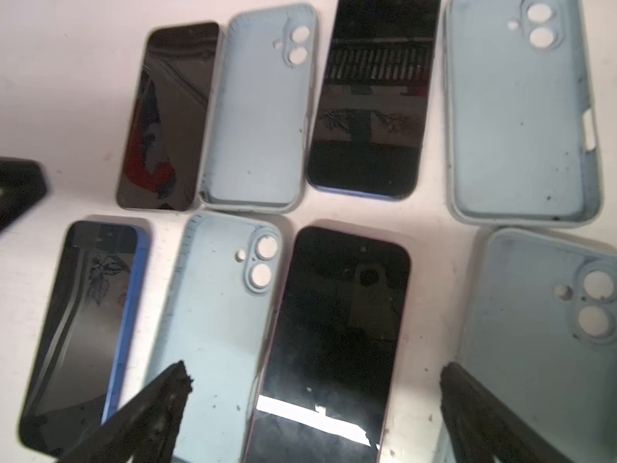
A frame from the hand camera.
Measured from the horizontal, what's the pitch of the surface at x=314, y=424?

approx. 5°

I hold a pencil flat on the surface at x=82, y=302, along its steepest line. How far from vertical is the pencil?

approx. 89°

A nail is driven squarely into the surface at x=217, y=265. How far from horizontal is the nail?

approx. 89°

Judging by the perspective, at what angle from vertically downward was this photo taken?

approx. 16°

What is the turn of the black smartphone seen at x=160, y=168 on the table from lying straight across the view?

approx. 85°

